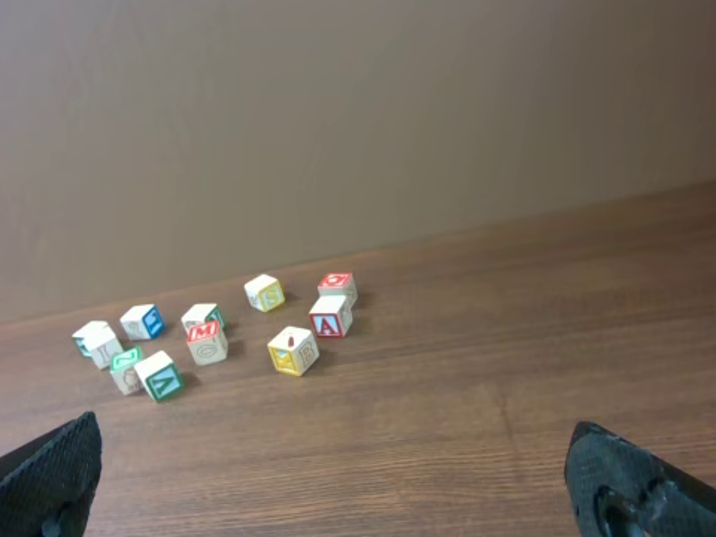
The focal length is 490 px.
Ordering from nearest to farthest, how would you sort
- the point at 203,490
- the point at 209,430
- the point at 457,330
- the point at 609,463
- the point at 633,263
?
the point at 609,463 → the point at 203,490 → the point at 209,430 → the point at 457,330 → the point at 633,263

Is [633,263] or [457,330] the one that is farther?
[633,263]

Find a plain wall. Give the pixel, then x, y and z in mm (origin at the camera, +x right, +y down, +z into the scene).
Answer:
(308, 121), at (-59, -173, 568)

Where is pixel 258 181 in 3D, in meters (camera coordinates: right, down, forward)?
(-0.124, -0.109, 0.600)

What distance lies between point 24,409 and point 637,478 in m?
0.56

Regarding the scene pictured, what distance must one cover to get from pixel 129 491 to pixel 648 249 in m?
0.51

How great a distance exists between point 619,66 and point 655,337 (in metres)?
0.33

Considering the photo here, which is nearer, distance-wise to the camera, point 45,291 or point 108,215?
point 108,215

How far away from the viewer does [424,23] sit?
1.721 feet

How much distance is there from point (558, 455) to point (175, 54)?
21.19 inches

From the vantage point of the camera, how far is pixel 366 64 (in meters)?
0.54

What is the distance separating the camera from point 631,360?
1.178ft

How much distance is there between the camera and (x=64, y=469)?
0.08m

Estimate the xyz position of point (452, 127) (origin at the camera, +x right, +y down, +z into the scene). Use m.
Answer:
(0.111, -0.166, 0.574)

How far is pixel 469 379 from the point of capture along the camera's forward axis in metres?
0.38

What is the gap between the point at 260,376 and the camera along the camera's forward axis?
1.434 ft

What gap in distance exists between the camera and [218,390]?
0.43 m

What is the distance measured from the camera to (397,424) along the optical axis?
0.35 meters
